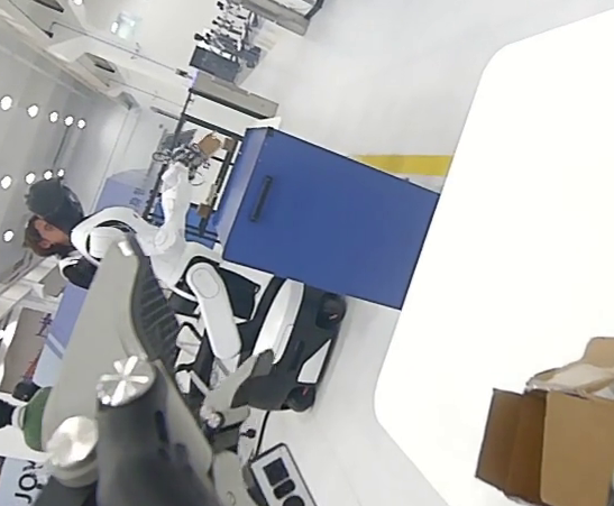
Of the surface at (331, 388) and the surface at (92, 365), the more remote from the camera is the surface at (331, 388).
The surface at (99, 364) lies at roughly 9.6 centimeters from the camera.
Taking depth into account, the surface at (155, 369) and the surface at (277, 173) are 155.5 centimeters apart.
The surface at (277, 173) appears at a camera distance of 162.5 centimeters.
The distance from the camera to the surface at (457, 383) is 63.9 centimeters.
In camera coordinates, the surface at (74, 397) has a depth of 9.4 centimeters.
